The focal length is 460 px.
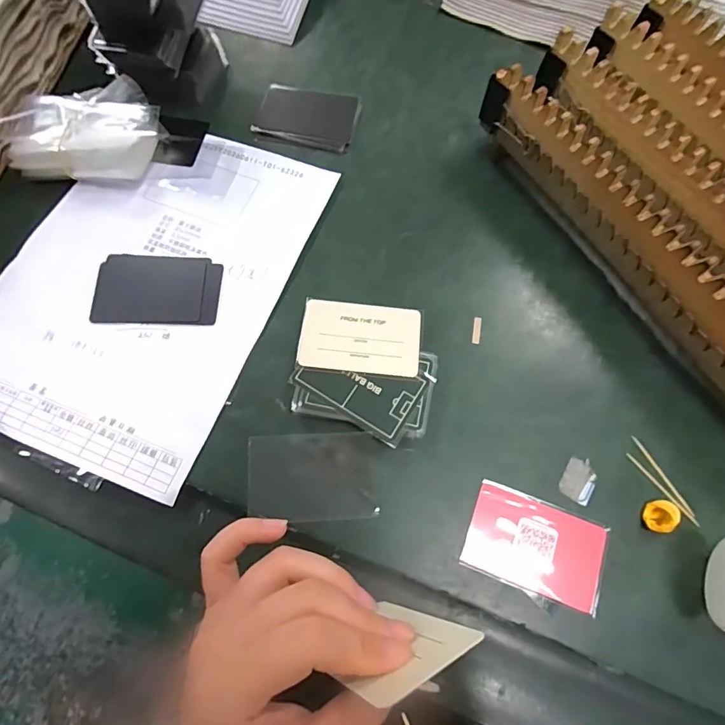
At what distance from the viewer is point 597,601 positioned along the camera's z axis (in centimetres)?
29.5

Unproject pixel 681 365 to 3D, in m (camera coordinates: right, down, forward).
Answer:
(0.238, 0.003, 0.344)

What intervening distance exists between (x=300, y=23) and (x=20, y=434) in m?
0.449

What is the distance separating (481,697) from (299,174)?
408 millimetres

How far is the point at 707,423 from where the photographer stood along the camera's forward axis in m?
0.330

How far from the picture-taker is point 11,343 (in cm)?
33.3

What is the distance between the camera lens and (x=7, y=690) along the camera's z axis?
906 millimetres

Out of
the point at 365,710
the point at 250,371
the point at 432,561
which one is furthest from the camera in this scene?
the point at 250,371

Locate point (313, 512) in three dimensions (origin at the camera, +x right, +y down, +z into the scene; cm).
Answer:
(-3.3, 10.0, 30.7)

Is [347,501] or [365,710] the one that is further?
[347,501]

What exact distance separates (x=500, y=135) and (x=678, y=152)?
5.16 inches

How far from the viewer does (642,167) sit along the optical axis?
1.150 feet

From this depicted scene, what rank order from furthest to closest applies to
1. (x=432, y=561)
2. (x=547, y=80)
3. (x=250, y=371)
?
1. (x=547, y=80)
2. (x=250, y=371)
3. (x=432, y=561)

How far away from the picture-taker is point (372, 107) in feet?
1.401

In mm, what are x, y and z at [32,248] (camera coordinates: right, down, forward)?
(-267, -92, 373)

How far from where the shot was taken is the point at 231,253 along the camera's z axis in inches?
14.70

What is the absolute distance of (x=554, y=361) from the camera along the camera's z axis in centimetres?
34.5

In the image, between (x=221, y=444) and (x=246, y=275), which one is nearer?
(x=221, y=444)

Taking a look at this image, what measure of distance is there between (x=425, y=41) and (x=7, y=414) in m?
0.493

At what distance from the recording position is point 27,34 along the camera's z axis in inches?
15.43

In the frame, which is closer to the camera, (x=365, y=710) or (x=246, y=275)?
(x=365, y=710)

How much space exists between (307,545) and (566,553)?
0.560 ft

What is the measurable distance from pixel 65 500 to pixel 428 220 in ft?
1.122
